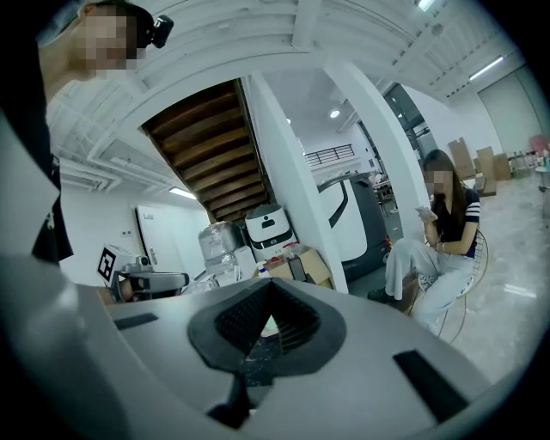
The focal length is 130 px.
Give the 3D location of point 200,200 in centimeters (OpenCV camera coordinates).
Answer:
(-135.4, -28.0, 220.2)

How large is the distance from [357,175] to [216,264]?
6.309ft

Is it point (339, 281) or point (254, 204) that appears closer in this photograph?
point (339, 281)

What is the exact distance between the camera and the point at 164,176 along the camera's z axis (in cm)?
194.3

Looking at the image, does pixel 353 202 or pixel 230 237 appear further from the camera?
pixel 230 237

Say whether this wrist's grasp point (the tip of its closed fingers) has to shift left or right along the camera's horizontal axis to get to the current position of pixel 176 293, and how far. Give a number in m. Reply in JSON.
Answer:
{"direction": "left", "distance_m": 0.176}

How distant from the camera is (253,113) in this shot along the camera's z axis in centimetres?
161.3

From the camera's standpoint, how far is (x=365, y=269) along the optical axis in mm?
1089

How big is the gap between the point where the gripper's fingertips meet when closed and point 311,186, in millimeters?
879

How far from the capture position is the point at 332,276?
0.886 metres

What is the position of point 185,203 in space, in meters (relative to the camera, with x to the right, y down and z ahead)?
(-2.786, -0.394, 3.599)

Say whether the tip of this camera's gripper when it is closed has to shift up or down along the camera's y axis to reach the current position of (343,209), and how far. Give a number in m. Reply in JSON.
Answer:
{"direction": "up", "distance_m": 0.115}

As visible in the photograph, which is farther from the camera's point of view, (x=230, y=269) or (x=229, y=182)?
(x=229, y=182)

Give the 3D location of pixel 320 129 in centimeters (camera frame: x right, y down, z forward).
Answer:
(222.6, -409.9, 527.8)

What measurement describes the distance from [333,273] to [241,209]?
7.225ft

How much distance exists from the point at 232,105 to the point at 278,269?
6.235 ft

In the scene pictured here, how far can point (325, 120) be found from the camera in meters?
5.231

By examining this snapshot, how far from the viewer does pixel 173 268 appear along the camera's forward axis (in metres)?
2.287

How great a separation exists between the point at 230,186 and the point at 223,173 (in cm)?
29.4

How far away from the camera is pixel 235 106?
131.6 cm

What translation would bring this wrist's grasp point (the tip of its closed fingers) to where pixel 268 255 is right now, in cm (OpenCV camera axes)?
(-5.7, 42.1, 139.1)

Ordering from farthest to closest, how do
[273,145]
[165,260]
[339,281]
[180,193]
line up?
[180,193] → [165,260] → [273,145] → [339,281]

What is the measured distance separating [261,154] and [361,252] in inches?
90.68

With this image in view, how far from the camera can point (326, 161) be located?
5.332 metres

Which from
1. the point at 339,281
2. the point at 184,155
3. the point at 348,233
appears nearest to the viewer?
the point at 339,281

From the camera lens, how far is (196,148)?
5.030 feet

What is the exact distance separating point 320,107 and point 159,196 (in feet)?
22.176
